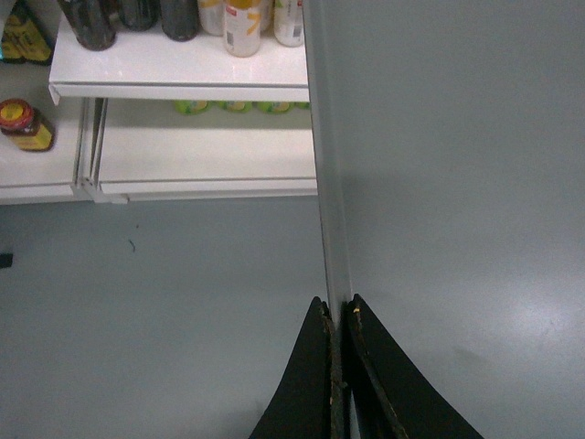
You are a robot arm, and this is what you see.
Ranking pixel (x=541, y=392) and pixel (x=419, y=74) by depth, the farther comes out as pixel (x=419, y=74).
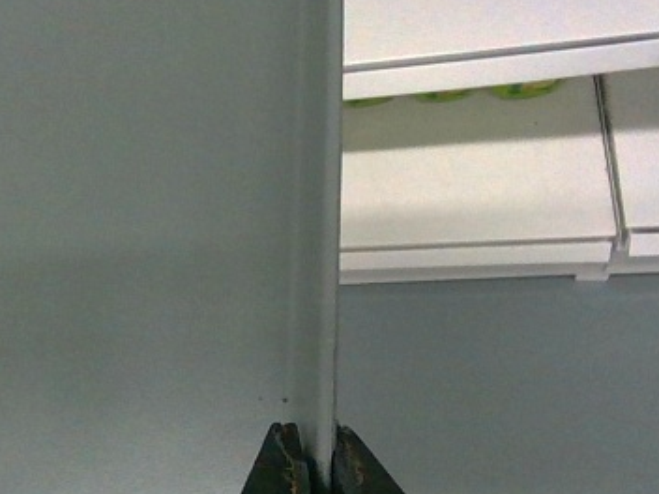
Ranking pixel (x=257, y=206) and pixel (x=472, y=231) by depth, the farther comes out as pixel (x=472, y=231).
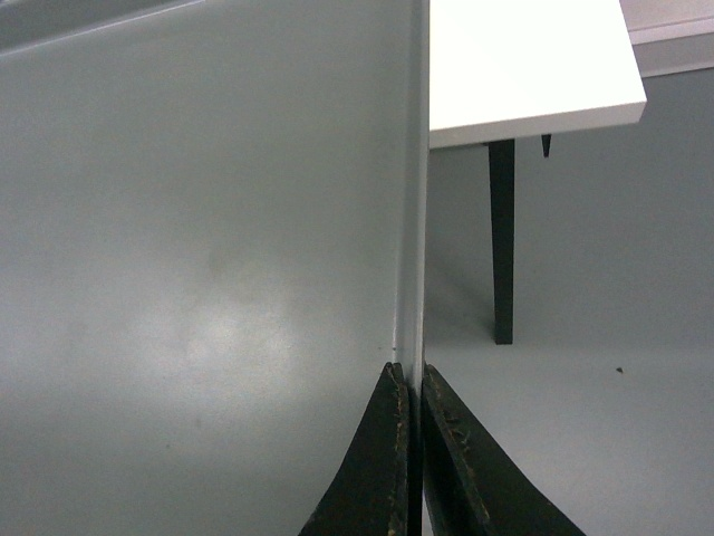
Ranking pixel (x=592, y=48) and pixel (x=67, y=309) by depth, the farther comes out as pixel (x=592, y=48).
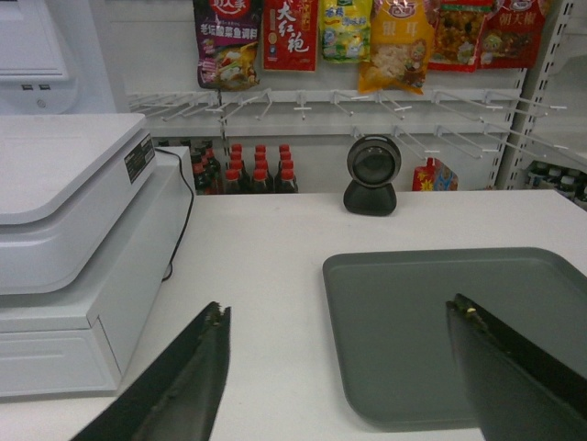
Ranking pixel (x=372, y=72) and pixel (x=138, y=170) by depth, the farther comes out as pixel (x=372, y=72).
